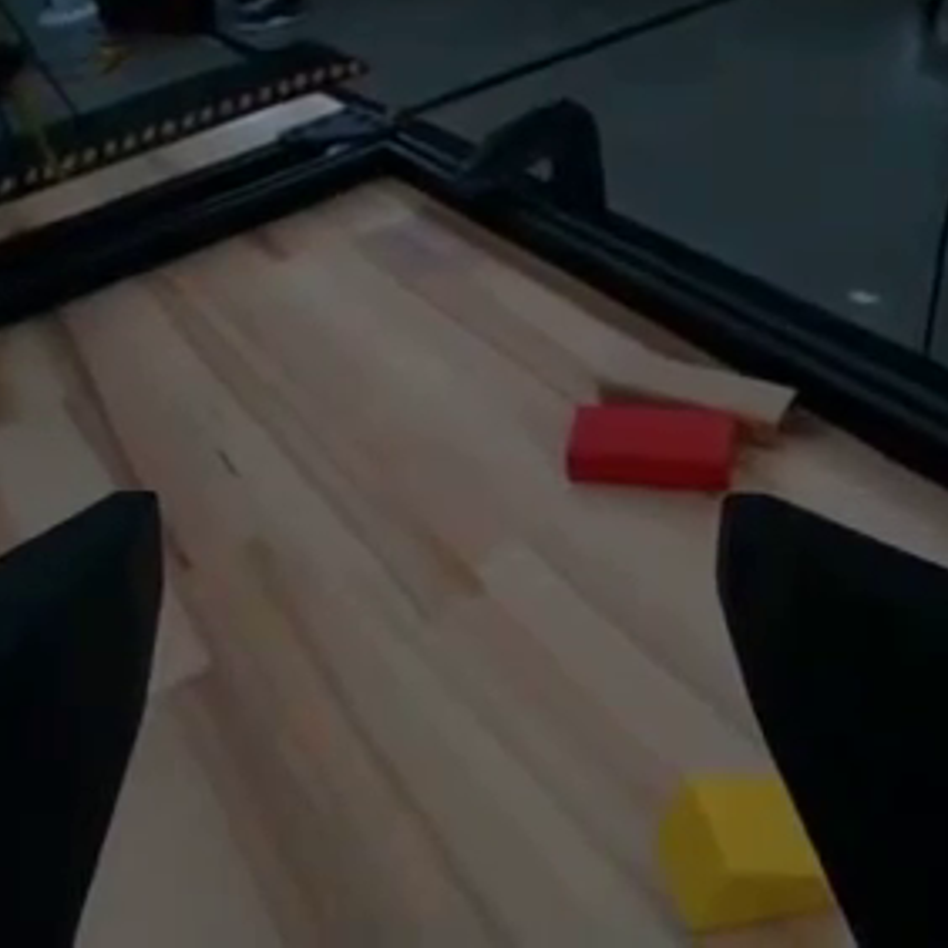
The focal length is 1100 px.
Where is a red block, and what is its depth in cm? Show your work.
Position in the image: (640, 445)
Opposite edges: (570, 442), (735, 451)
Apparent size = sqrt((735 - 570)^2 + (451 - 442)^2) = 165 px
Real size ≈ 6.1 cm
Distance from the camera = focal length * real size / apparent size = 1100 * 6.1 / 165 = 40.7 cm
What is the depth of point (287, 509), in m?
0.446
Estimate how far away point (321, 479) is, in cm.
45.9
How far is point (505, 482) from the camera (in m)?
0.436
